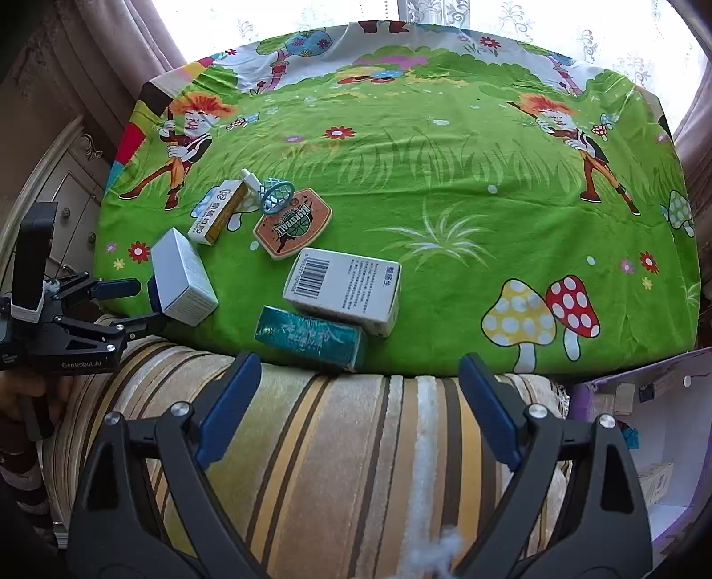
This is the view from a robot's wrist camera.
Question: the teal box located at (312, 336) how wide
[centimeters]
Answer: 2.7 centimeters.

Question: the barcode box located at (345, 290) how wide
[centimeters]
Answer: 4.2 centimeters.

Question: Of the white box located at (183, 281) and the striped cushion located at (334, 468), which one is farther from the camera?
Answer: The white box.

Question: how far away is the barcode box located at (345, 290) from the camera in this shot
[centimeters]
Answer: 16.6 centimeters.

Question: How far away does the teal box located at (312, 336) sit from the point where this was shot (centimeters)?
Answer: 16.4 centimeters.

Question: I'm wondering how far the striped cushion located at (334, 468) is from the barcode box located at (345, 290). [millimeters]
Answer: 101 millimeters.

